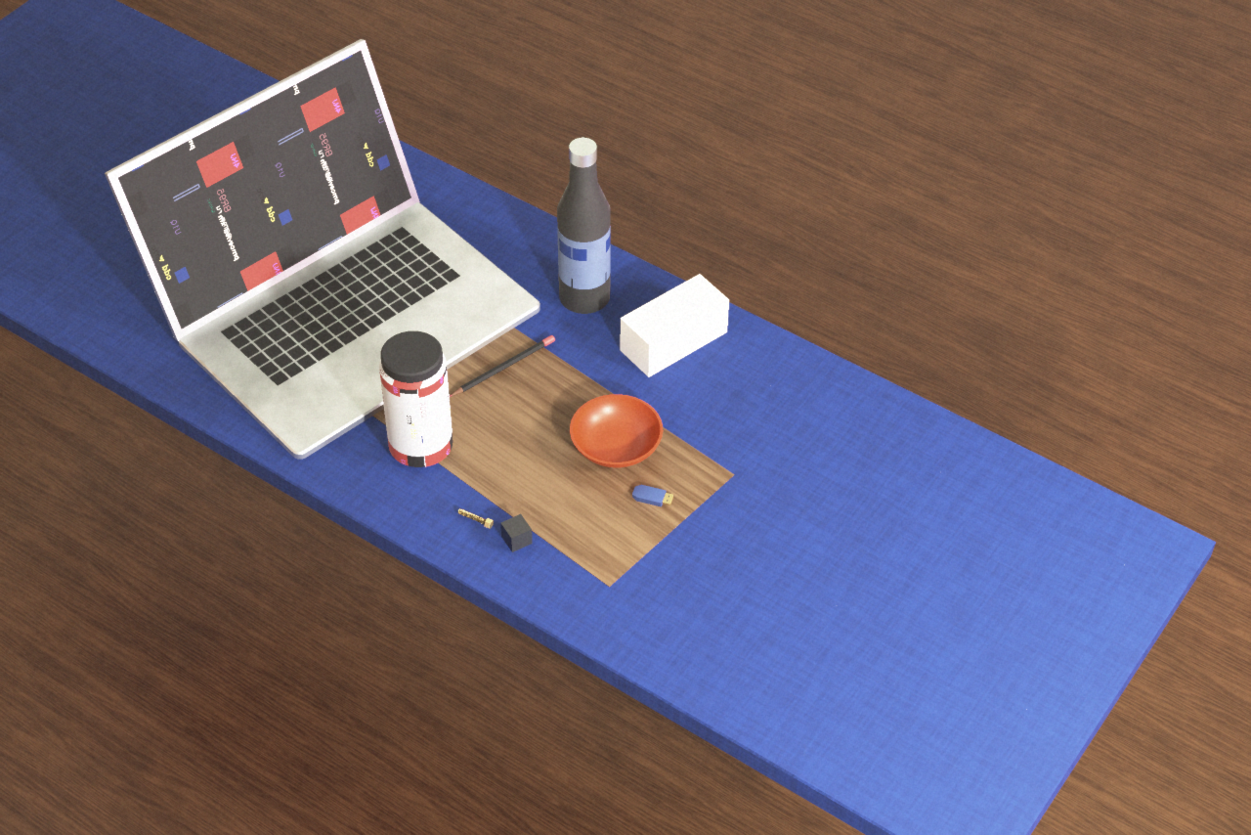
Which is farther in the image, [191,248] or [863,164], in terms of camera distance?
[863,164]

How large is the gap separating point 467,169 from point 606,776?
1198mm

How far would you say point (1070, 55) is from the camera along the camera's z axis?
12.187 feet

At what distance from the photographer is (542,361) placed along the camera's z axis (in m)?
2.395

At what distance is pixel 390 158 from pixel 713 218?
3.330 feet

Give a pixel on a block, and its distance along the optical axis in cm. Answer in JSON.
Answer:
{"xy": [673, 325], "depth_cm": 236.1}

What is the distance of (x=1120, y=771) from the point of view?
2.742 metres

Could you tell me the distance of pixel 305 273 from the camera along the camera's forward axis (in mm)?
2470

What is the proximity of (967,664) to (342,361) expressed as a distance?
30.68 inches

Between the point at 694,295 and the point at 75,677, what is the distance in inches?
41.37

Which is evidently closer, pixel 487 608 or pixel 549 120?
pixel 487 608

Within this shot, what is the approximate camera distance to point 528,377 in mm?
2378

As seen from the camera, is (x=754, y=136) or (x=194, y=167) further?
(x=754, y=136)

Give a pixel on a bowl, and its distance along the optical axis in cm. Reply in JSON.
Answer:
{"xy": [616, 430], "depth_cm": 232.1}

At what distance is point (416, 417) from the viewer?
2221mm

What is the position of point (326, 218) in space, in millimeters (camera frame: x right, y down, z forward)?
(-353, -235, 2477)

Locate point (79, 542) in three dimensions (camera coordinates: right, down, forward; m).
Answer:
(-0.776, 0.177, 2.982)

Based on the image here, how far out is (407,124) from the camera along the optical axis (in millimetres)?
3580

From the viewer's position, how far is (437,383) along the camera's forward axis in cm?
219.9
